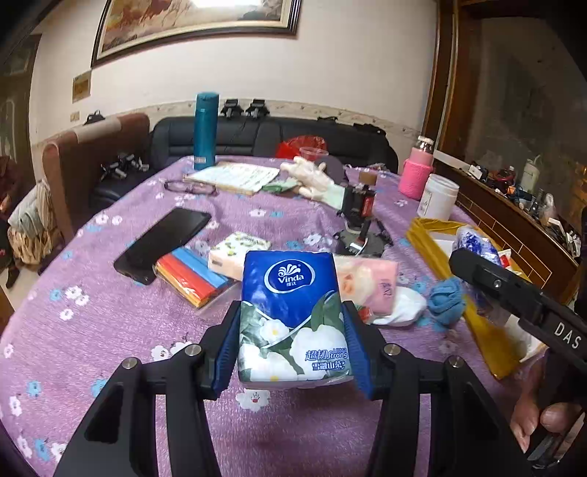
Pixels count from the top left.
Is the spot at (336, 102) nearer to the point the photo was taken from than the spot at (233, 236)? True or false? false
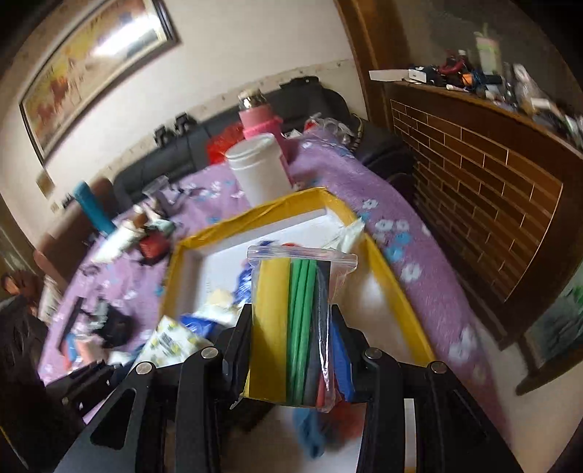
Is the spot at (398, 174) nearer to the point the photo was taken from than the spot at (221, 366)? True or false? false
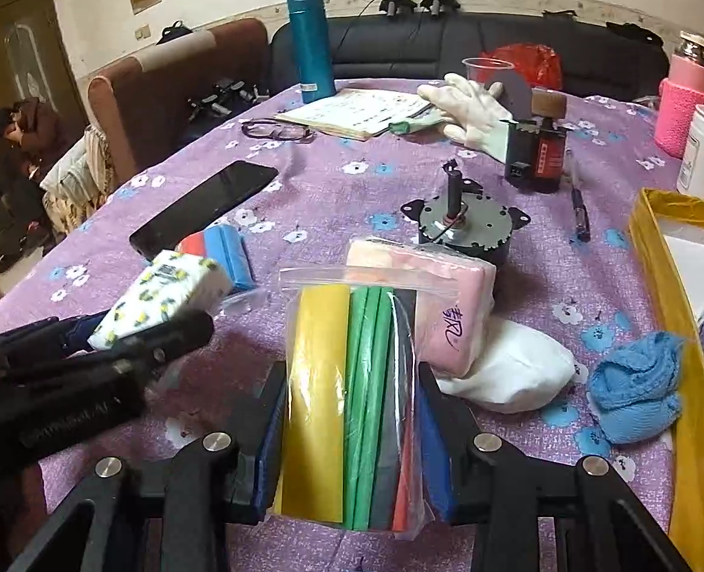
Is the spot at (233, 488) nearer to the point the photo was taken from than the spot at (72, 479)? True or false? true
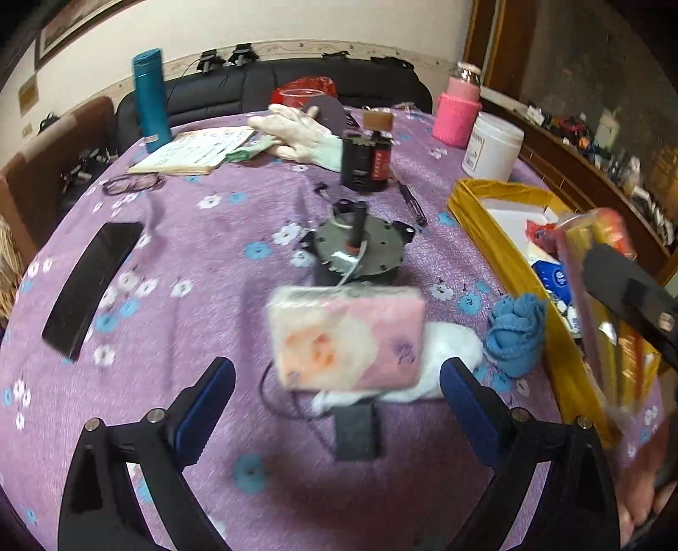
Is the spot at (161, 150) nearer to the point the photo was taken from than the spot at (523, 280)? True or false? false
